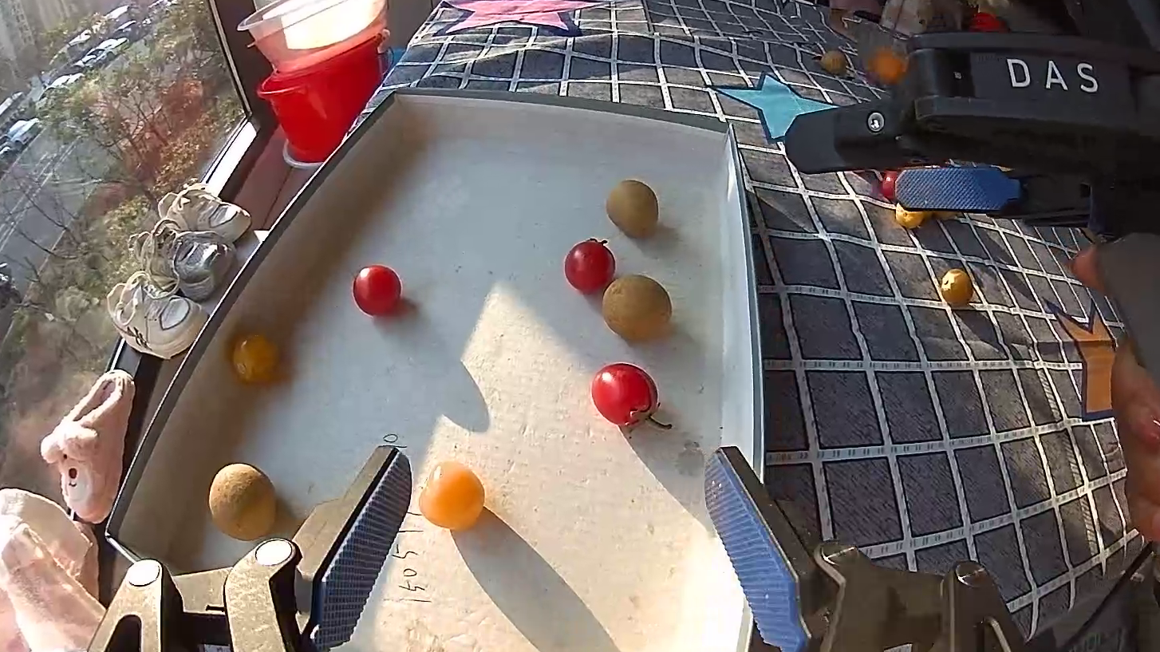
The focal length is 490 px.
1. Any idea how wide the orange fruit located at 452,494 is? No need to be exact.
Approximately 2cm.
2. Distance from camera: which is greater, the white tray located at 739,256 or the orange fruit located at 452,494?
I'd go with the white tray.
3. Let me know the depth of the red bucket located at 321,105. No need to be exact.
Looks like 98cm.
